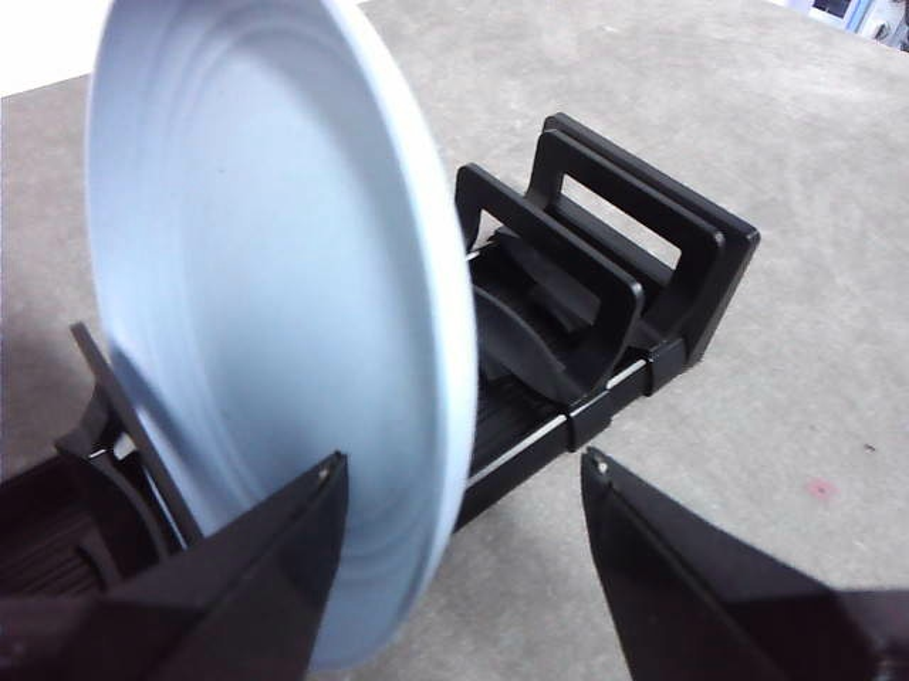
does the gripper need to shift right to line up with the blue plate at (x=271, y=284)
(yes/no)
no
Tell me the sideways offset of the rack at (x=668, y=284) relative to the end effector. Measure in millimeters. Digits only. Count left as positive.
-89
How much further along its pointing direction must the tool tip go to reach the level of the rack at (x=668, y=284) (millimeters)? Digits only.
158
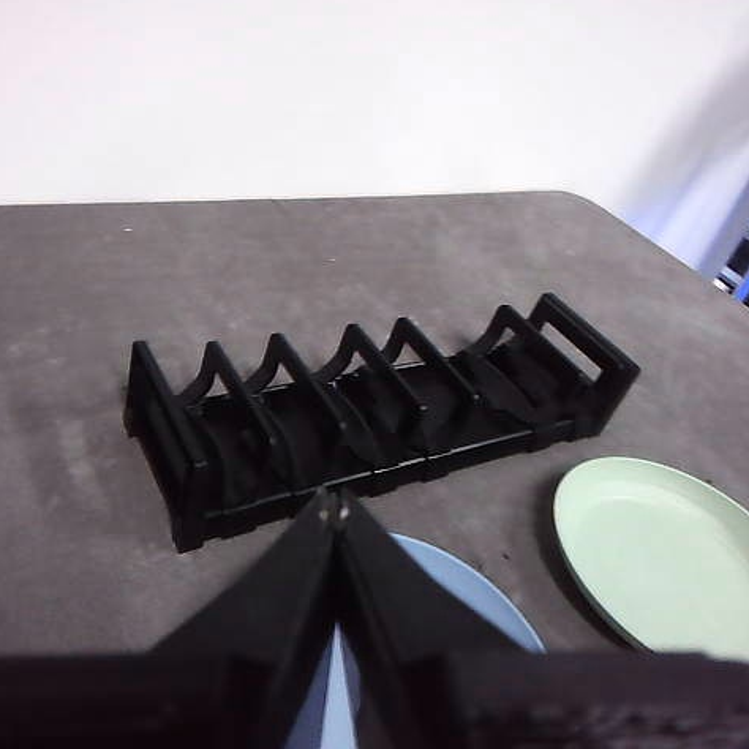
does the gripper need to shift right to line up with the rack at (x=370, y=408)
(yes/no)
yes
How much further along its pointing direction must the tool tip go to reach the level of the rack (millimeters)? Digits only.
392
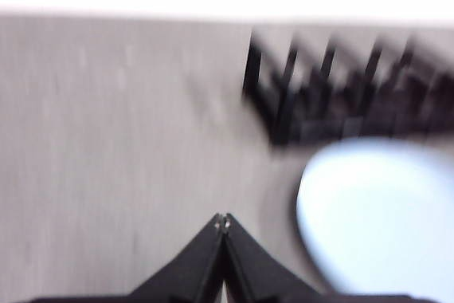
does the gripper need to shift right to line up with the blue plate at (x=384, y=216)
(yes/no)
yes
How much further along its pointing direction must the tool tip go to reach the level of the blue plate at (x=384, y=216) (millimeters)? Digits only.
154
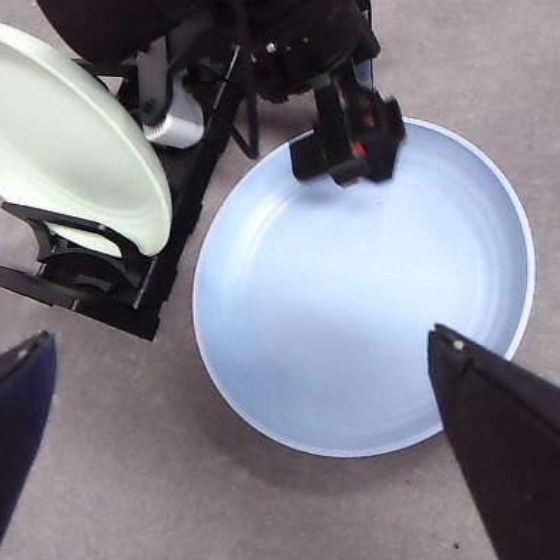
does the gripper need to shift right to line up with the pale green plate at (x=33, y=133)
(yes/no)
no
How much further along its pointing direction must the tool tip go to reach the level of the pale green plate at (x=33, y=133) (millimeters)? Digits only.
318
